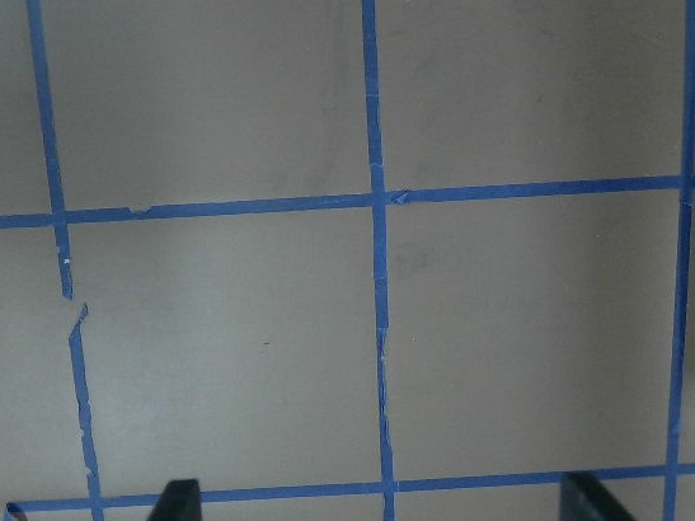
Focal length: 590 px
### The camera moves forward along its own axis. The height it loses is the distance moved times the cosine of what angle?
9 degrees

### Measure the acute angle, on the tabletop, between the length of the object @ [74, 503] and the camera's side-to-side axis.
3 degrees

